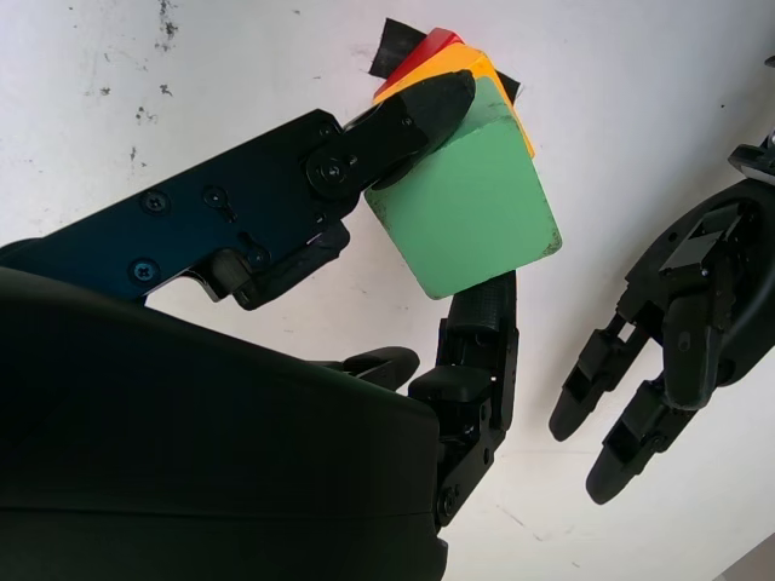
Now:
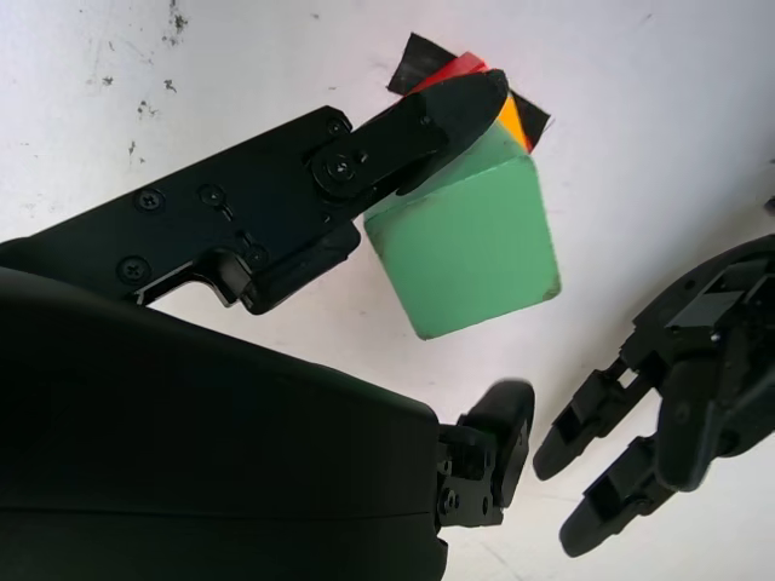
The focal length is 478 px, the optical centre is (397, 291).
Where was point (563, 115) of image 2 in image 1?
[532, 82]
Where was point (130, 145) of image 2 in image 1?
[131, 151]
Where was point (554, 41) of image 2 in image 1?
[516, 14]
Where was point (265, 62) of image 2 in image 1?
[253, 58]
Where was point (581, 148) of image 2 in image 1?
[552, 111]
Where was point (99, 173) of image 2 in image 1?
[103, 182]
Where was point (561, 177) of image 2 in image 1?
[536, 140]
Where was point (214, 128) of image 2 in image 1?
[210, 127]
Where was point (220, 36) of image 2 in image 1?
[209, 38]
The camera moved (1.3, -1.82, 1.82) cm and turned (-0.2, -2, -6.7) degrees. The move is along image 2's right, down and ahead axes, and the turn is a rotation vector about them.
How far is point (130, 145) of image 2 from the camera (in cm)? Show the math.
In image 1: (131, 151)
Lens distortion: small
With the camera's turn undone = (131, 151) rotated by (0.2, 2, 6.7) degrees = (170, 123)
Parallax in x = 170 - 130 = 40 px
Pixels from centre = 170 - 397 = -227 px
Depth = (focal length × move right - pixels from centre × move ahead) / parallax = (478 × 1.3 - (-227) × 1.82) / 40 = (621.4 - (-413.14)) / 40 = 1034.54 / 40 = 25.9 cm
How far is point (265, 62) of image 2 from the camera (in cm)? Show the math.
In image 1: (253, 58)
Lens distortion: small
With the camera's turn undone = (253, 58) rotated by (0.2, 2, 6.7) degrees = (299, 44)
Parallax in x = 299 - 265 = 34 px
Pixels from centre = 299 - 397 = -98 px
Depth = (focal length × move right - pixels from centre × move ahead) / parallax = (478 × 1.3 - (-98) × 1.82) / 34 = (621.4 - (-178.36)) / 34 = 799.76 / 34 = 23.5 cm
